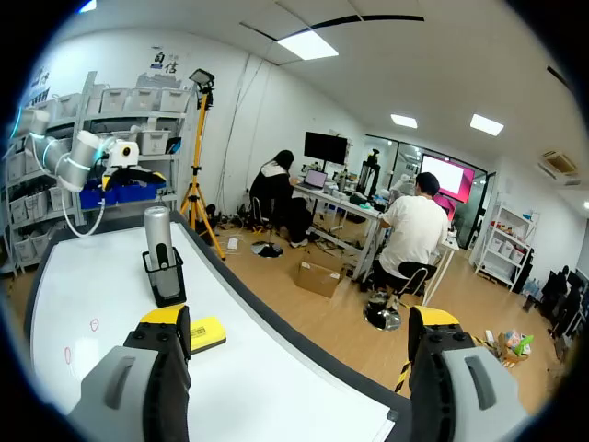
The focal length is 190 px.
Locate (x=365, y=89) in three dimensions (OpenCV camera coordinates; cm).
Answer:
(125.9, -256.3, 286.7)

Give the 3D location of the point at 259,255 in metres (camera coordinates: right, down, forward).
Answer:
(-0.434, 0.334, 2.104)

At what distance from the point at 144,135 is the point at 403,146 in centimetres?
577.7

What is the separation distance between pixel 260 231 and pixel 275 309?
1412mm

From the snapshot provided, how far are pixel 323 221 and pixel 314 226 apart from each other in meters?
0.641

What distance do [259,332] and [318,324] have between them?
46.54 inches

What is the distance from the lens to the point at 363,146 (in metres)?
5.554

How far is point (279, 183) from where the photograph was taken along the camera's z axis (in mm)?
1741

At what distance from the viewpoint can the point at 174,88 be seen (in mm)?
1165

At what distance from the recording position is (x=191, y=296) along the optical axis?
35.9 centimetres

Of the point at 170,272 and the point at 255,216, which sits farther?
the point at 255,216

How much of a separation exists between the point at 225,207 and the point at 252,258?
3.979 ft

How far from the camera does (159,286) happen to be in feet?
0.937

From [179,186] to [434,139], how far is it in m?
5.870

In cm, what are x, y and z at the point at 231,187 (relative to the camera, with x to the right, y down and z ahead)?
(-103.3, -57.7, 280.1)

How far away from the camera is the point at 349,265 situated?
2.235 meters

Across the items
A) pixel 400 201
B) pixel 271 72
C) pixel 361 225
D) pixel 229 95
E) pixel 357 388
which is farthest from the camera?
pixel 361 225

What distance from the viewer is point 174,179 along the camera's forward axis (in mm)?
1850

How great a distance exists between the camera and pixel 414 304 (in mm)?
1679

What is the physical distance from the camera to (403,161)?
4.778m

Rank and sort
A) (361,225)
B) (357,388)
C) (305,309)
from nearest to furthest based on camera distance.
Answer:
(357,388)
(305,309)
(361,225)

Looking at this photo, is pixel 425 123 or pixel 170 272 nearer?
pixel 170 272

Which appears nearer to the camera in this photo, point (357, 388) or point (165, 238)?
point (357, 388)
